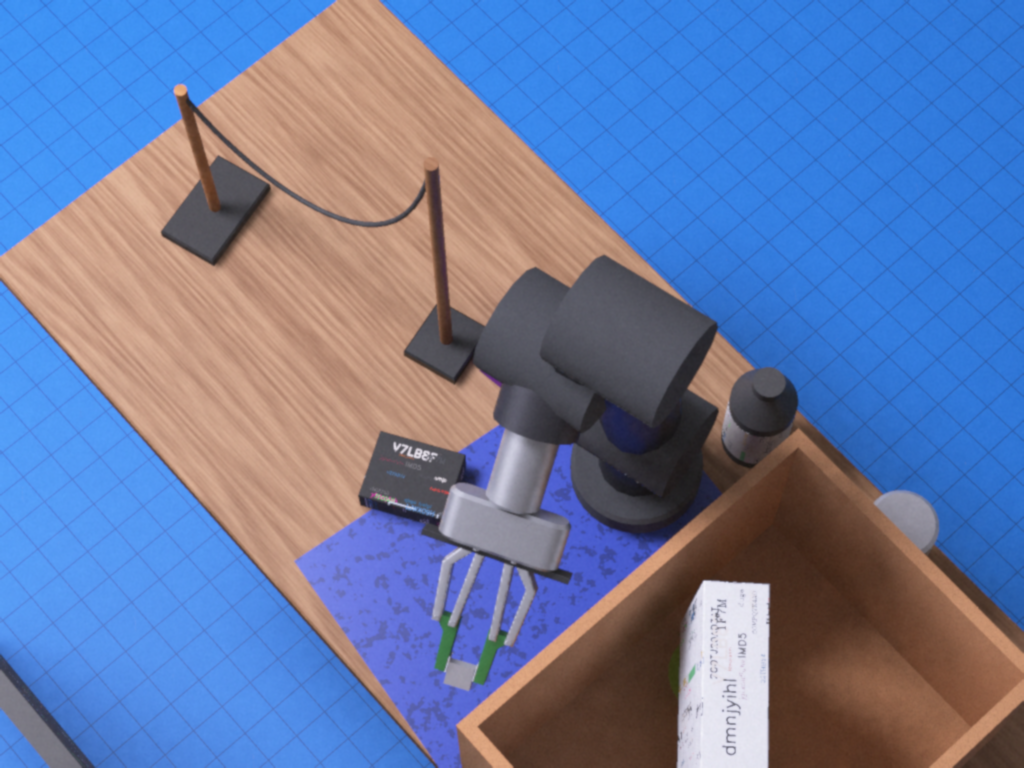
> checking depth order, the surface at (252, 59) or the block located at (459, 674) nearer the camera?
The block located at (459, 674).
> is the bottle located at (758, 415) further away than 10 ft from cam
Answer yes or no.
No.
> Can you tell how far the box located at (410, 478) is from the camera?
6.9 ft.
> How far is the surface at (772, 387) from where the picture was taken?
6.6 ft.
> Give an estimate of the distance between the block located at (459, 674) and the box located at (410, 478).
0.9 ft.
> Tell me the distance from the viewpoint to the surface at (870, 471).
9.9 ft.
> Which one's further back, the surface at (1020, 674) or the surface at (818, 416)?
The surface at (818, 416).
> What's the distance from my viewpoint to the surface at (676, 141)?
10.6 ft.
